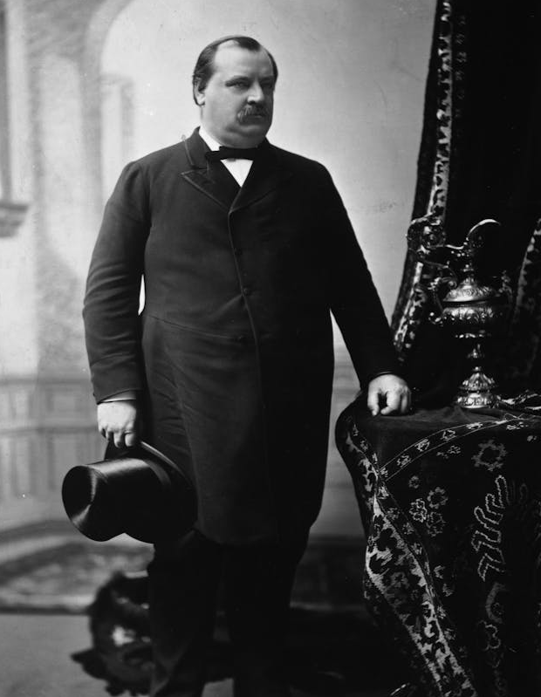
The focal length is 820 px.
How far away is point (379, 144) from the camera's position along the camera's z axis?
1.88m

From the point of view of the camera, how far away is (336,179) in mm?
1880

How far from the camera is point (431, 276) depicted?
185cm

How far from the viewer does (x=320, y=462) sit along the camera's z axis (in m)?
1.87

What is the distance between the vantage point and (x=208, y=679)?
6.18ft

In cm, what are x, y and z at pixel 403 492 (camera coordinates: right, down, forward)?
(27, 29, 168)

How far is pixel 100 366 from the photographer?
72.2 inches

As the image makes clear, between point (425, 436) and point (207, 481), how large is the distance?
48 centimetres

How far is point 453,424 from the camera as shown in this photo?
1.70 meters

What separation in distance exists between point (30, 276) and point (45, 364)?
0.67 feet

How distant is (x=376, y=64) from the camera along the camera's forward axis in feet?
6.17

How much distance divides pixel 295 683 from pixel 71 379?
854mm

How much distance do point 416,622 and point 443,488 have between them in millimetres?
280

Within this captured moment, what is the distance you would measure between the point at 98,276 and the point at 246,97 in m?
0.52

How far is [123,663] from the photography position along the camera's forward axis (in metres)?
1.85

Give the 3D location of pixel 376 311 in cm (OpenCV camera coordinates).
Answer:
(24, -8, 188)

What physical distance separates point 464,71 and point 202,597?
1317 mm

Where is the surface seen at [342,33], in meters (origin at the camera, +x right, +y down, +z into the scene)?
(0.16, -0.72, 1.88)
